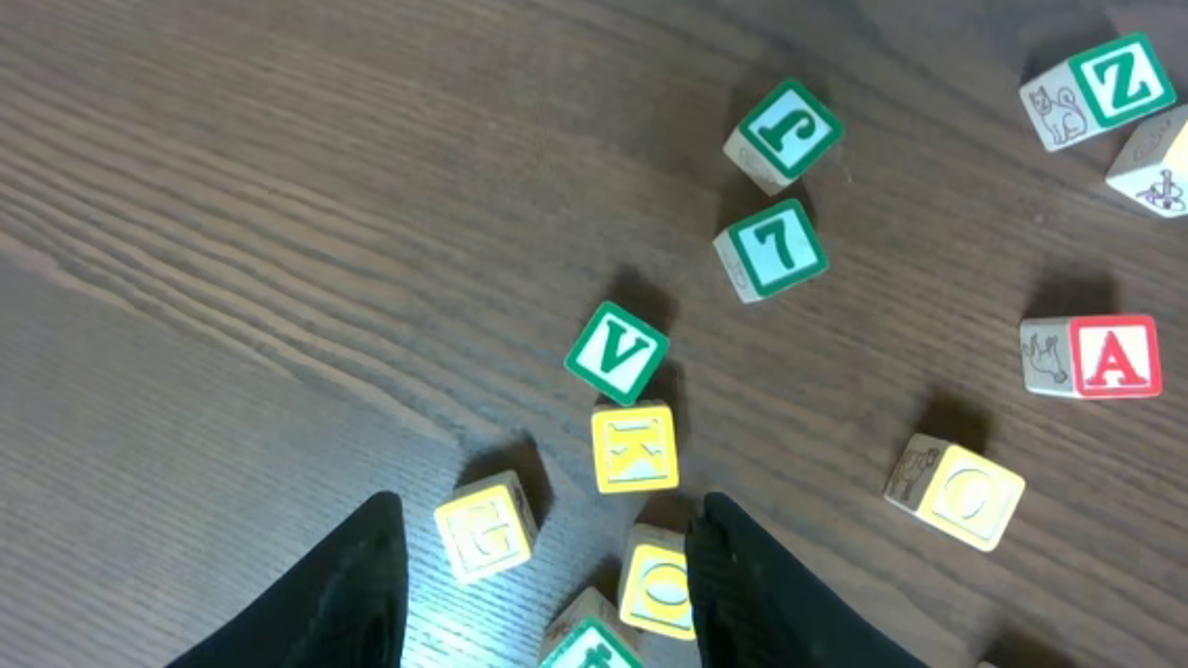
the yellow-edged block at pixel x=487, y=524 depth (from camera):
0.257 m
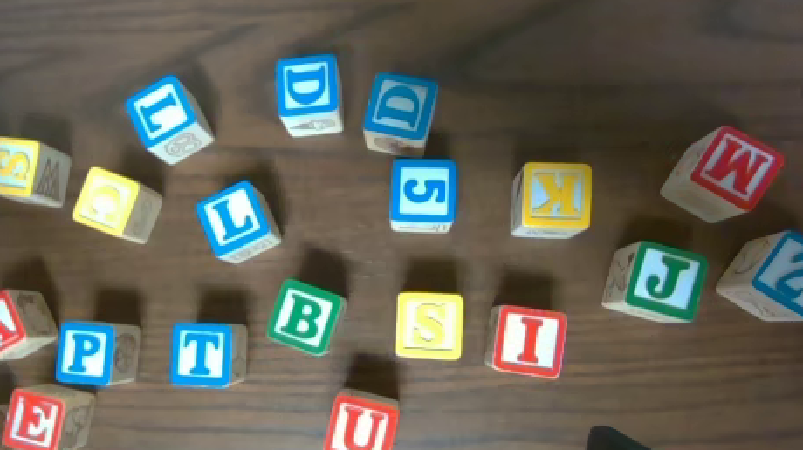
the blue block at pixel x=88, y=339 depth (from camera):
0.286 m
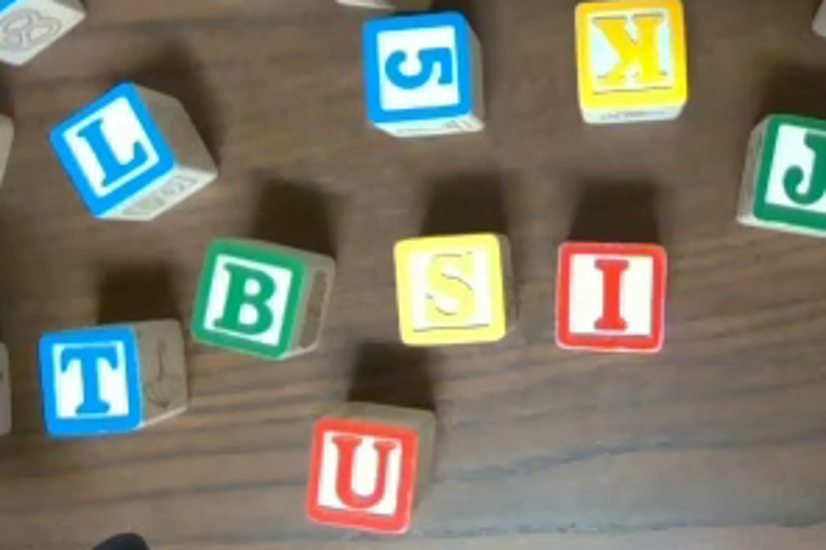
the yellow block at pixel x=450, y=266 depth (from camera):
0.257 m
